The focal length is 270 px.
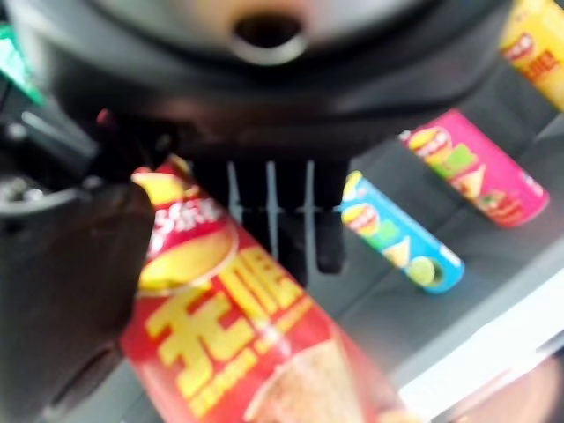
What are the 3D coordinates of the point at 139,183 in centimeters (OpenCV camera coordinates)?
(-3.4, -0.9, 6.4)

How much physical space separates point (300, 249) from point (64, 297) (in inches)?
3.48

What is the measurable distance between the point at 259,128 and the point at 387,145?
0.42 meters

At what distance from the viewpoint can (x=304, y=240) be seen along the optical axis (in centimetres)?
12.8

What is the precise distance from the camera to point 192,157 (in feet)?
0.26

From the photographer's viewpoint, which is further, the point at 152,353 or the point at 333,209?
the point at 333,209

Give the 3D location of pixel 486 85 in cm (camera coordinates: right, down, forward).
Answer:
(30.4, -20.0, 39.2)

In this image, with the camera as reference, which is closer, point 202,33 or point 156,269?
point 202,33

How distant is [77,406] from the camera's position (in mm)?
75

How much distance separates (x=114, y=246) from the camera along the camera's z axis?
62 mm

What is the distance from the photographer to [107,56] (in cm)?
4.7

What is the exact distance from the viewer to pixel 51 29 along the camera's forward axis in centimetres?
4.5

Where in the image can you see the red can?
[238, 334]

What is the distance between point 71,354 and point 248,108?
0.07 metres

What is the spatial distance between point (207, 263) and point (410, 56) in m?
0.07

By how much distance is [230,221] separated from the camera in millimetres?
96

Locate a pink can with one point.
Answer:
(475, 172)

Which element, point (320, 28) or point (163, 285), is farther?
point (163, 285)

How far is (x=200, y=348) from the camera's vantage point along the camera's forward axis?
71 mm

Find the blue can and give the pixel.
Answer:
[400, 234]
